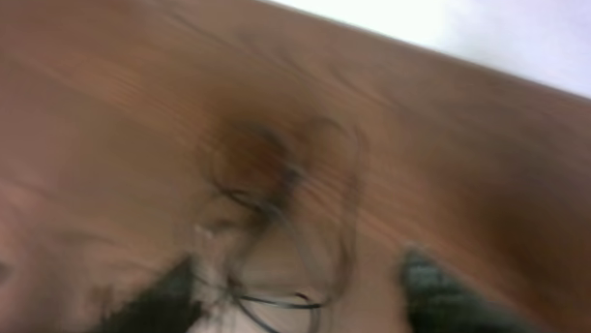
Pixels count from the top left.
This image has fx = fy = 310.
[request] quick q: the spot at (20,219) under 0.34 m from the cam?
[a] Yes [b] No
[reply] [b] No
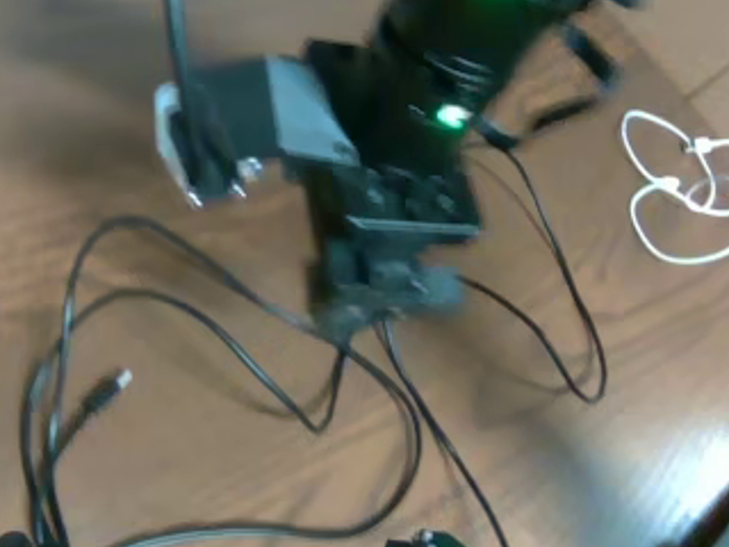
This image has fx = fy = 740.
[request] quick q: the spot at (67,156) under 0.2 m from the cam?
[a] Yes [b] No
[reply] [b] No
